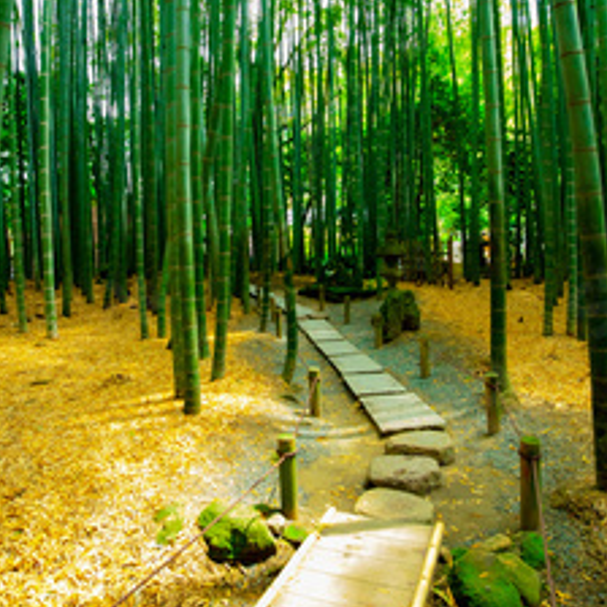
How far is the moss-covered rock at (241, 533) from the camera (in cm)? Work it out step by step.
Edge pixels: (203, 535), (273, 535)
Physical span ≈ 28.6 cm
Span in pixels = 273 - 203 = 70 px
Focal length ≈ 560 px
Distance = focal length · physical span / span in pixels = 560 · 28.6 / 70 = 228.8 cm
